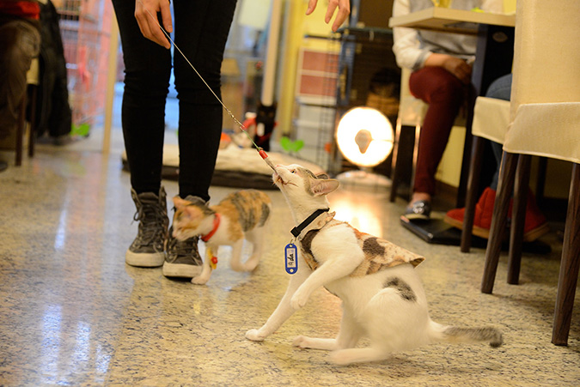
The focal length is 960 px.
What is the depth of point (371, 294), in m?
1.912
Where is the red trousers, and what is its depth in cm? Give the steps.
Pixel: (435, 119)
Edges: (426, 192), (441, 68)
Span in pixels = sqrt((441 - 426)^2 + (192 - 68)^2) = 125 px
Physical span ≈ 41.0 cm
Depth = focal length * physical span / span in pixels = 960 * 41.0 / 125 = 314.9 cm
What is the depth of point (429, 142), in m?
3.149
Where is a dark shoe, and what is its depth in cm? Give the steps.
Pixel: (182, 256)
Edges: (180, 276), (189, 196)
Span in pixels = sqrt((189 - 180)^2 + (276 - 196)^2) = 81 px
Physical span ≈ 19.5 cm
Depth = focal length * physical span / span in pixels = 960 * 19.5 / 81 = 231.1 cm
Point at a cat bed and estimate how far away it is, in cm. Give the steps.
Pixel: (233, 166)
Edges: (123, 162), (324, 171)
Span in pixels = sqrt((324 - 123)^2 + (171 - 162)^2) = 201 px
Physical span ≈ 77.5 cm
Depth = focal length * physical span / span in pixels = 960 * 77.5 / 201 = 370.1 cm
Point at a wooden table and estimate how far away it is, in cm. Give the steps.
Pixel: (485, 57)
Edges: (464, 204), (466, 10)
Span in pixels = sqrt((466 - 464)^2 + (204 - 10)^2) = 194 px
Physical span ≈ 57.5 cm
Depth = focal length * physical span / span in pixels = 960 * 57.5 / 194 = 284.5 cm
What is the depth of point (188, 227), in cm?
225.1
